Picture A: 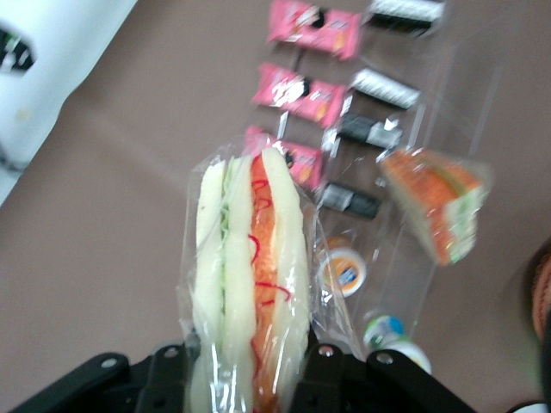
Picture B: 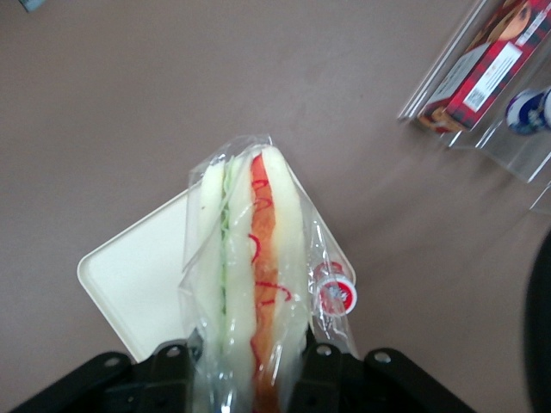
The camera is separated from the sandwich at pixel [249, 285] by 13.3cm.
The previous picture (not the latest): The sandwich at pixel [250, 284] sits 13.3cm from the camera.
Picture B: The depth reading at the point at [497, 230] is 48.5cm.
